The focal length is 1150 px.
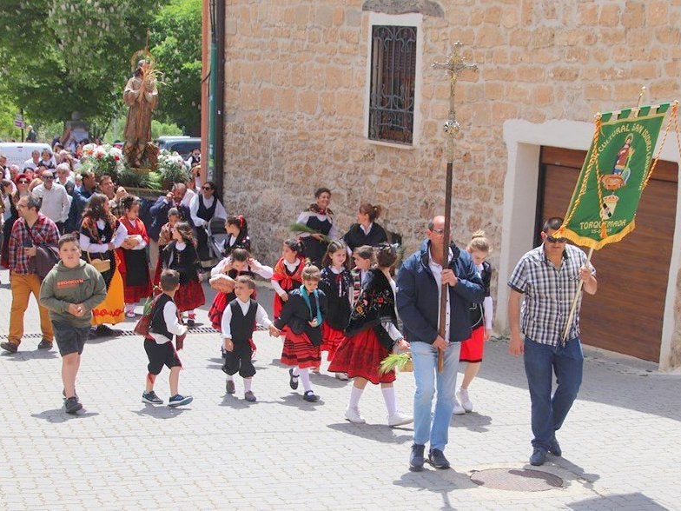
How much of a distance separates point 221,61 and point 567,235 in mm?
10855

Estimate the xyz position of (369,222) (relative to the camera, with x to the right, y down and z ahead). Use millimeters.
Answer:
(323, -371, 12777)

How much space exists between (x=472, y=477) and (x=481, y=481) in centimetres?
10

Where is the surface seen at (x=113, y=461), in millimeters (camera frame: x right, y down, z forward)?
(-1596, 1443, 8071)

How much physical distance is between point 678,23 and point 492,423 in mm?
4296

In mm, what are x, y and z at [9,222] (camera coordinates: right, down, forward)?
(-4850, -491, 16846)

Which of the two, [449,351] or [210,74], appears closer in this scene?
[449,351]

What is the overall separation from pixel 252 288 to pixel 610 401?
3.26m

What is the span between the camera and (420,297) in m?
7.90

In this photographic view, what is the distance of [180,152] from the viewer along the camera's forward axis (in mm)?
36204

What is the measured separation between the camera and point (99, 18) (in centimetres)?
3111

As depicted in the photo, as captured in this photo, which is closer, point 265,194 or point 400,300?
point 400,300

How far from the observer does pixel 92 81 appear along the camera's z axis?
115 feet

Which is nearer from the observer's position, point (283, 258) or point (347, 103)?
point (283, 258)

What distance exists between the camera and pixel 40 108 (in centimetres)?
3610

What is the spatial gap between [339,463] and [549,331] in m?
1.74

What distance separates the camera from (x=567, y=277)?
8.00 m

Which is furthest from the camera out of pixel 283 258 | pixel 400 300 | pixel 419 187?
pixel 419 187

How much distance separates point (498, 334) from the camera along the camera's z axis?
13.1m

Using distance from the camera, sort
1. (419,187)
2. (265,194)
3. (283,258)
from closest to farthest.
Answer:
1. (283,258)
2. (419,187)
3. (265,194)

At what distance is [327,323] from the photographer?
10788 mm

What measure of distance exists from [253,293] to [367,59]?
5.43 m

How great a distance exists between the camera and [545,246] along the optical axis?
316 inches
